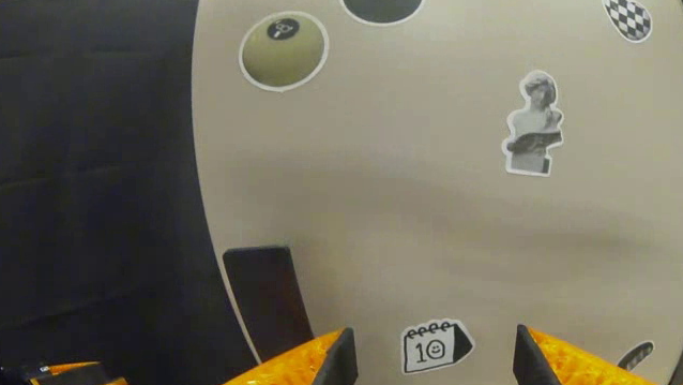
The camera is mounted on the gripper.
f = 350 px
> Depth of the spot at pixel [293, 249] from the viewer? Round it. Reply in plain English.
The camera is 17 cm from the spot at pixel [293, 249].
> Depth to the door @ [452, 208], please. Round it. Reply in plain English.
About 16 cm from the camera.
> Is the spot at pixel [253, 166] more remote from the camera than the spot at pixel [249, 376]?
Yes
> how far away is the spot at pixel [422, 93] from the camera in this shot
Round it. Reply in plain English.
Estimated at 16 cm.
